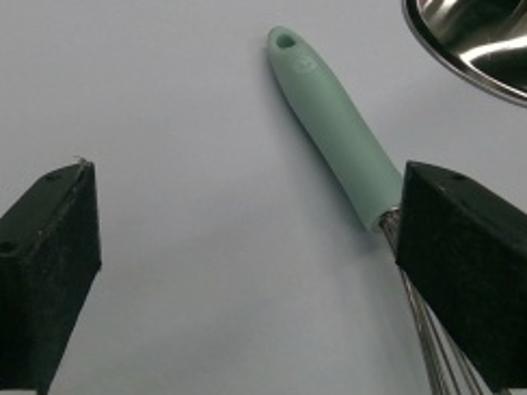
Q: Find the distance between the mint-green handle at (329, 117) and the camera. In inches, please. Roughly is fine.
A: 8 in
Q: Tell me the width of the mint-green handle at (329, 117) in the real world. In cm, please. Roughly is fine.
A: 2 cm
